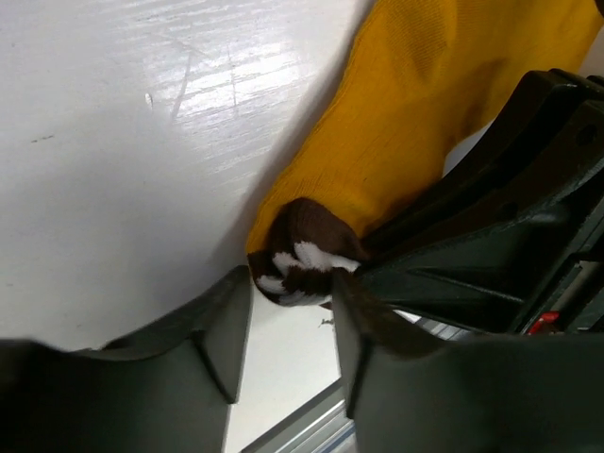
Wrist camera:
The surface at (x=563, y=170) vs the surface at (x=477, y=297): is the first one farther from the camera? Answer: no
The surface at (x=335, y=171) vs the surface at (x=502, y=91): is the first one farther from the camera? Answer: no
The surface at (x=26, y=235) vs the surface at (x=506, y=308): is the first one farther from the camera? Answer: no
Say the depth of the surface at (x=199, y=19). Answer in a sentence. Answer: It's 3.8 inches away.
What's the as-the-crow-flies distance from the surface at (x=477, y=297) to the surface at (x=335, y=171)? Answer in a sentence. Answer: That's roughly 3.4 inches.
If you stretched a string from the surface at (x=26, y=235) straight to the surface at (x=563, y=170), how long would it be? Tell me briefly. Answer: ~6.4 inches
